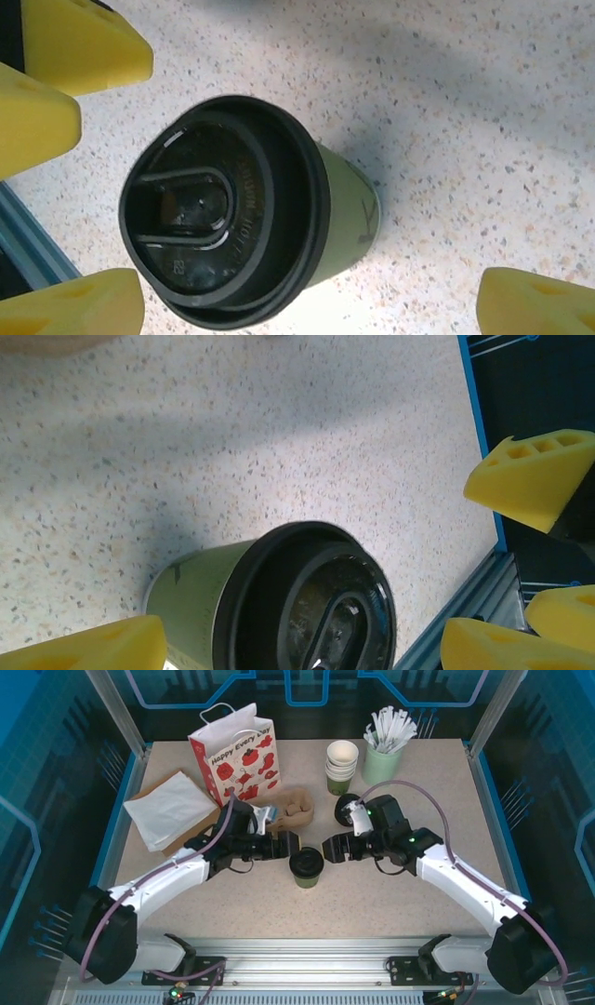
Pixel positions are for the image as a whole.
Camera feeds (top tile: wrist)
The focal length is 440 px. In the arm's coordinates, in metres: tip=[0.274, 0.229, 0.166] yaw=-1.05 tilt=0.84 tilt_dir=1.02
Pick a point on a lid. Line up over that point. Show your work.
Lid: pixel (223, 212)
Spot straight below the gripper: (448, 260)
Gap right in the picture ~ -0.054 m
Gap up in the picture ~ 0.021 m
Picture right, in the arm's axes = (cos(yaw), sin(yaw)) = (cos(-1.05), sin(-1.05)) = (0.498, -0.867)
Picture up, in the arm's axes = (-sin(yaw), cos(yaw)) = (0.867, 0.498)
Move = gap right * picture right + gap up * picture up = -0.054 * (0.498, -0.867) + 0.021 * (0.867, 0.498) = (-0.009, 0.057) m
New position = tip + move = (0.274, 0.229) + (-0.009, 0.057) = (0.265, 0.286) m
Length of the move = sqrt((-0.009)**2 + 0.057**2) = 0.058 m
Lined up before moving (within 0.02 m)? 0.058 >= 0.02, so no
